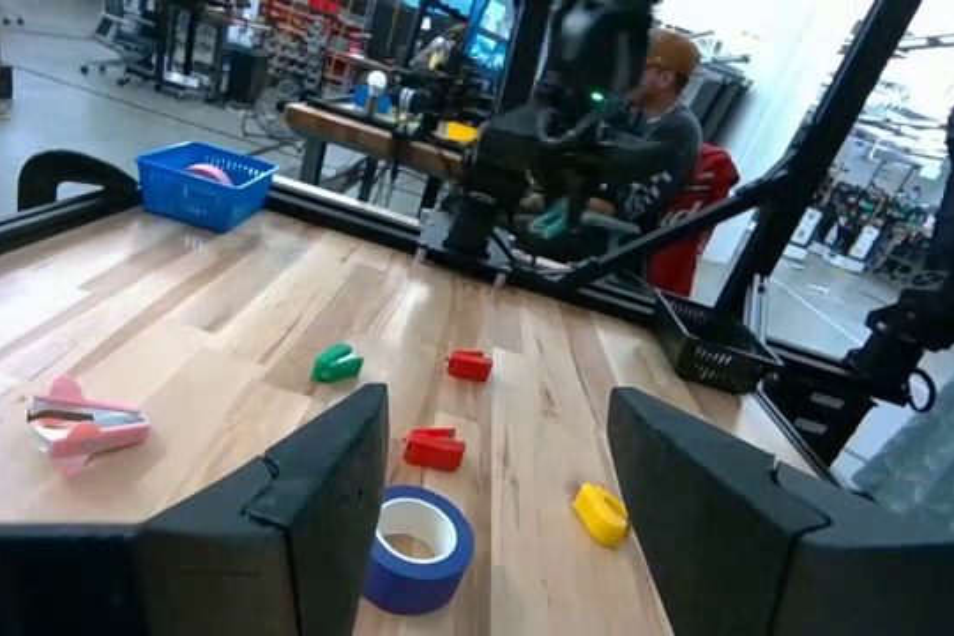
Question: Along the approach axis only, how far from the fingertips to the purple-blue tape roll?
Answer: roughly 11.8 centimeters

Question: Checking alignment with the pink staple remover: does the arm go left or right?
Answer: left

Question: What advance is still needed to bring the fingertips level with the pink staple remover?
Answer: roughly 16.9 centimeters

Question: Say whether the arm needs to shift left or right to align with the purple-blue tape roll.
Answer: left

